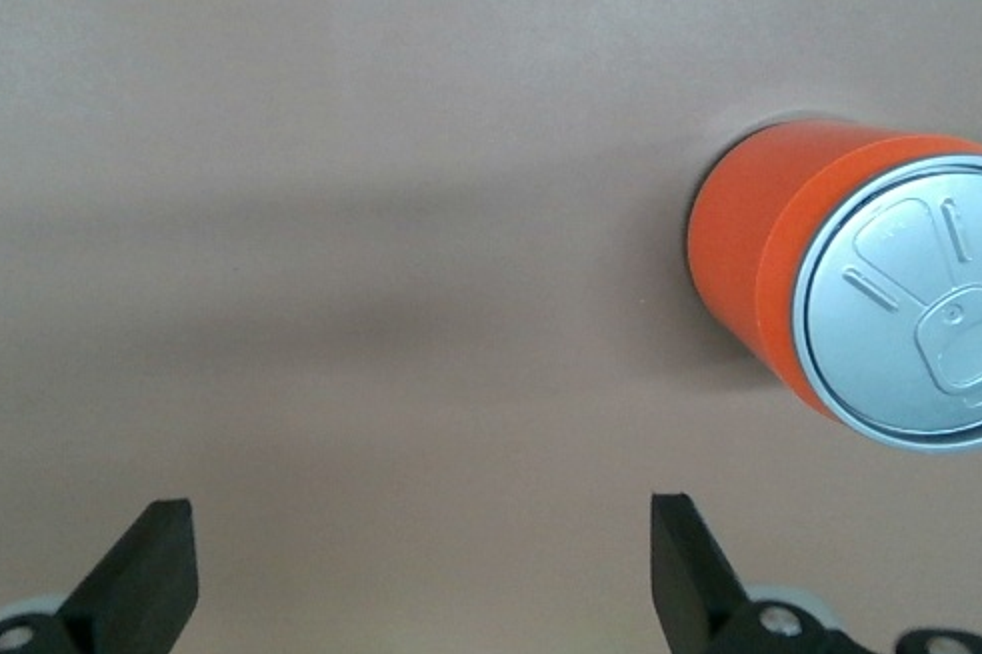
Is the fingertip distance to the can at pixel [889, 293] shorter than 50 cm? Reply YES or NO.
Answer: YES
